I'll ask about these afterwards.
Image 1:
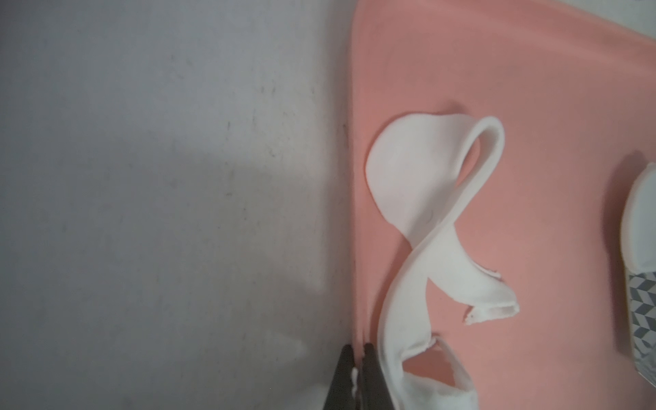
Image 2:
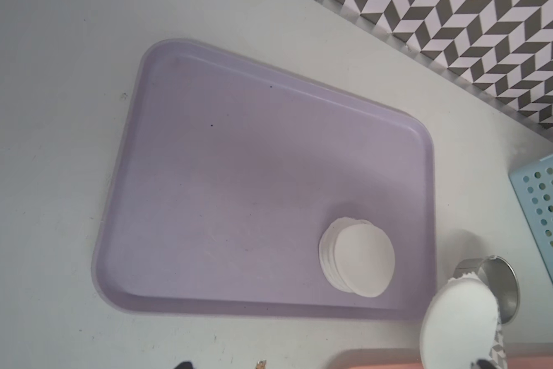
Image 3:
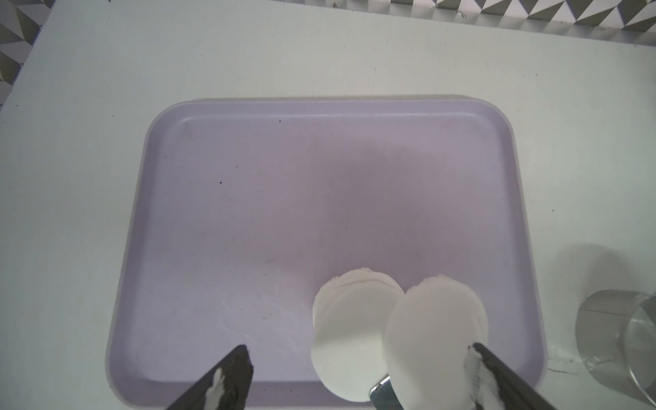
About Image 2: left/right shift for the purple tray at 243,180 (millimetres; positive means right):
-70
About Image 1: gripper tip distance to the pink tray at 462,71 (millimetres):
124
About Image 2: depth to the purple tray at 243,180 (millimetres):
281
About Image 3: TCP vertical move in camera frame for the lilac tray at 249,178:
up
